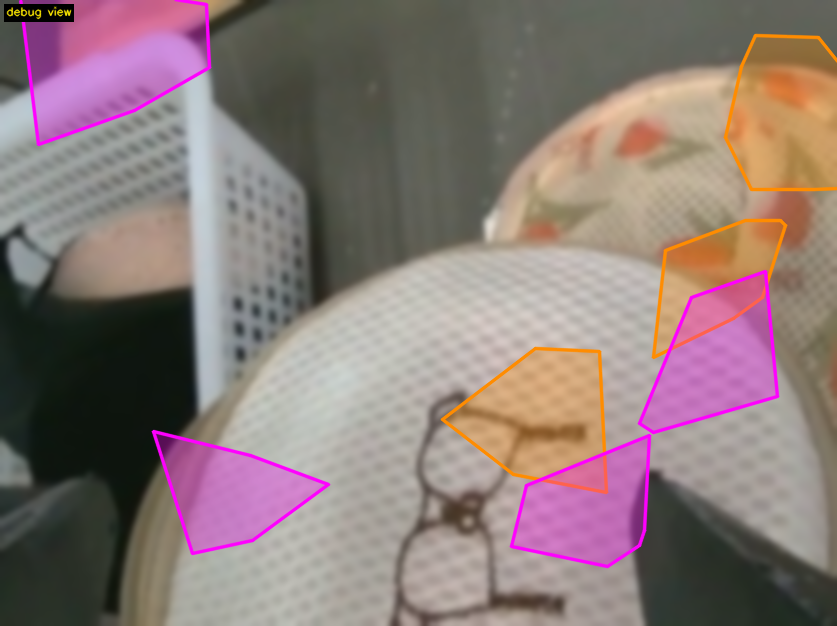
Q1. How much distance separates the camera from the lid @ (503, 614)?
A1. 20.7 centimeters.

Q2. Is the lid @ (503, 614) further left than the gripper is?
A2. Nope.

